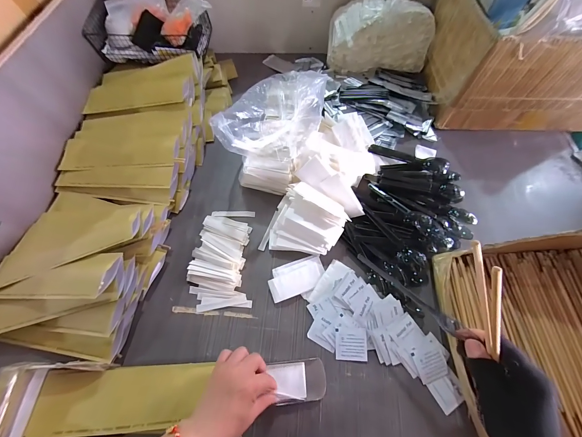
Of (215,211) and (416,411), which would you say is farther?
(215,211)

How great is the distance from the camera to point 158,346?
424 millimetres

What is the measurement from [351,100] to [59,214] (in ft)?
2.342

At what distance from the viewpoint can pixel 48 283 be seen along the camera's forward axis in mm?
402

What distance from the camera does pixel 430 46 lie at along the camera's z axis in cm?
62.1

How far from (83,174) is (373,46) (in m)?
0.756

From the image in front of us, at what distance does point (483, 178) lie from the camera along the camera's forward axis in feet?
1.836

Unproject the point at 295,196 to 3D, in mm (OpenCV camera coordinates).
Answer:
(9, -40, 462)

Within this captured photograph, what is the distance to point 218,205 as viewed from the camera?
1.758 feet

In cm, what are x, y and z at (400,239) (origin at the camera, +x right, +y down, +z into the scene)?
(20.3, 3.8, 46.0)

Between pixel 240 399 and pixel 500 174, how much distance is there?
0.683m

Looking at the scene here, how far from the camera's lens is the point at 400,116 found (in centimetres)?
59.3

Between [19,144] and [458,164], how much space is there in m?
0.903

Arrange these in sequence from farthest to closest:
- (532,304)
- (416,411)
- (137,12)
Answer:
1. (137,12)
2. (532,304)
3. (416,411)

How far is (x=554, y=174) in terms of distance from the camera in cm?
56.8

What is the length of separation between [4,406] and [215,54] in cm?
87.0

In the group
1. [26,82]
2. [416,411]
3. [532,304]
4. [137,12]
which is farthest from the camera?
[137,12]

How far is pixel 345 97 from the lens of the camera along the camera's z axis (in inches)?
24.72

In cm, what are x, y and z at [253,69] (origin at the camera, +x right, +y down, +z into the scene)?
(-11.5, -45.3, 75.6)

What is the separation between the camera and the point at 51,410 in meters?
0.379

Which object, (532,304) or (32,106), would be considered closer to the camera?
(532,304)

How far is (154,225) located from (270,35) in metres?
0.630

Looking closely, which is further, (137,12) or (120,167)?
(137,12)
